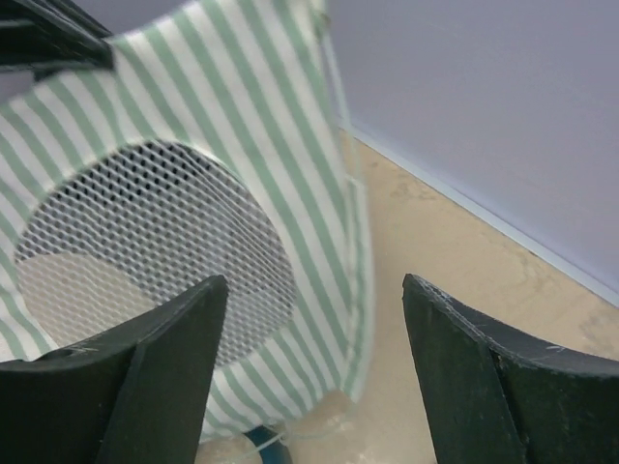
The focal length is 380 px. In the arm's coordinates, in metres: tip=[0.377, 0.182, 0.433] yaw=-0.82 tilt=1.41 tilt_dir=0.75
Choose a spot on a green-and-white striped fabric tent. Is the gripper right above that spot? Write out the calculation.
Green-and-white striped fabric tent: at (220, 81)
Going straight down, the gripper lands at: (326, 377)
Error right in the picture ~ -0.053 m
Error up in the picture ~ 0.123 m
Picture right, in the arm's axes = (cos(yaw), sin(yaw)) = (cos(-0.82), sin(-0.82)) = (0.682, -0.731)
Picture up, in the arm's axes = (-sin(yaw), cos(yaw)) = (0.731, 0.682)
Move = error right * picture right + error up * picture up = -0.053 * (0.682, -0.731) + 0.123 * (0.731, 0.682) = (0.054, 0.123) m
Goal = tip + move = (0.377, 0.182) + (0.054, 0.123) = (0.431, 0.305) m
Length of the move = sqrt(0.054**2 + 0.123**2) = 0.134 m
Lined up (within 0.02 m)? 0.134 >= 0.02, so no
